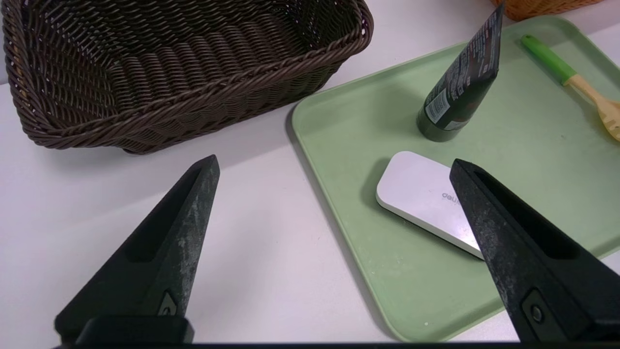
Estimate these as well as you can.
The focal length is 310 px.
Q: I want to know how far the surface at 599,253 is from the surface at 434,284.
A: 161 mm.
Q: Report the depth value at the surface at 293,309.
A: 274 mm.
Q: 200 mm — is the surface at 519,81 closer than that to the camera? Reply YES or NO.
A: NO.
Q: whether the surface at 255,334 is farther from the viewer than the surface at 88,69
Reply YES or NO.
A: NO.
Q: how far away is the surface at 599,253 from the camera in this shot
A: 289 mm.
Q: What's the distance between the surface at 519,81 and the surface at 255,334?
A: 400 mm.
